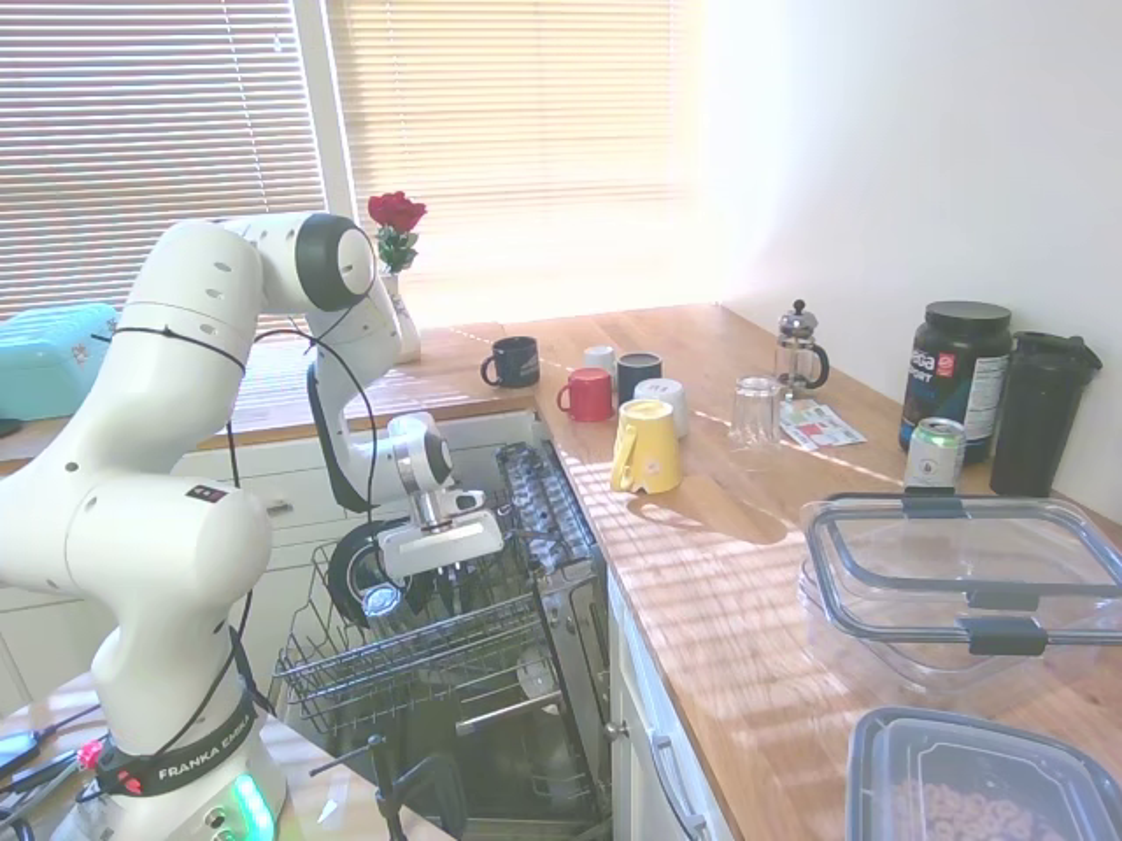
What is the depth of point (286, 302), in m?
0.727
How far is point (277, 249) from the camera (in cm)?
69.7
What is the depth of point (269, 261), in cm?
70.1
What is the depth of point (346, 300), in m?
0.719
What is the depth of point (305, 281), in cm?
69.9
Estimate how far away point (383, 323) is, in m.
0.865
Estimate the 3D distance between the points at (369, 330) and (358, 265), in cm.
15.4
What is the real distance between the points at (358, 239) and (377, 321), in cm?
15.9
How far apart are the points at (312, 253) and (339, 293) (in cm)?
4.6
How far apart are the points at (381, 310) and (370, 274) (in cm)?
13.0
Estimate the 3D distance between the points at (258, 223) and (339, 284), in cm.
11.0
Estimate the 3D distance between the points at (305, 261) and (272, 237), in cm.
4.8
